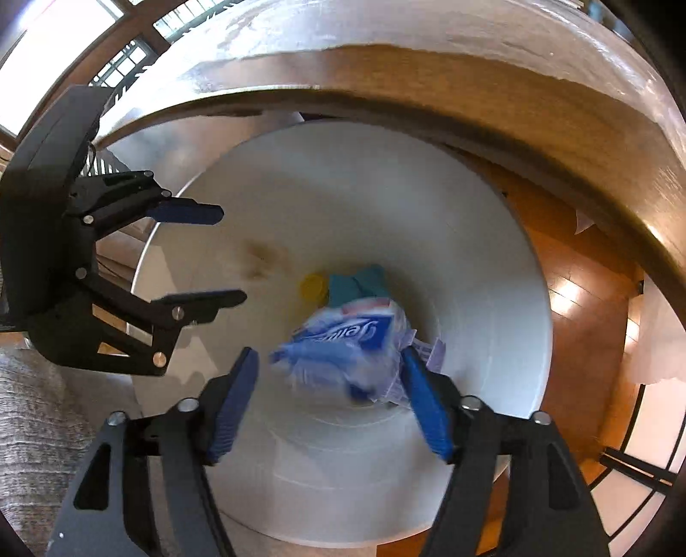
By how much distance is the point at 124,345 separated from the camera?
0.260ft

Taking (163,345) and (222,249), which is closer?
(163,345)

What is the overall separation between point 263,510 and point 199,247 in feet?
0.62

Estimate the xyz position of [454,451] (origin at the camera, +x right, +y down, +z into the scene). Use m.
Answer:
(0.034, 0.045, 0.058)

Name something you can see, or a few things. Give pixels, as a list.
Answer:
- grey rug [39, 411]
- yellow cap [313, 287]
- white round bin [493, 266]

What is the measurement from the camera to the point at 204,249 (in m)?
0.17

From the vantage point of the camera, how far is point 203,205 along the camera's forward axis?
0.447ft

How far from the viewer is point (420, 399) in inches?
3.66

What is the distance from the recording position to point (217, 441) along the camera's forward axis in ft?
0.23

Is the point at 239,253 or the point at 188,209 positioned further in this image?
the point at 239,253

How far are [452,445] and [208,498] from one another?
2.62 inches

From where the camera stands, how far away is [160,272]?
0.15m

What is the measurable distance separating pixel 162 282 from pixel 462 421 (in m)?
0.18

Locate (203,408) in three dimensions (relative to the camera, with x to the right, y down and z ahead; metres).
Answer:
(-0.047, 0.043, 0.080)

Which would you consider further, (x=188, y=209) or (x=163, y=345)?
(x=188, y=209)

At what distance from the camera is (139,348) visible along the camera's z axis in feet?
0.28

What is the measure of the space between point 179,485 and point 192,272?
0.15m

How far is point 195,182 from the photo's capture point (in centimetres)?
14.3
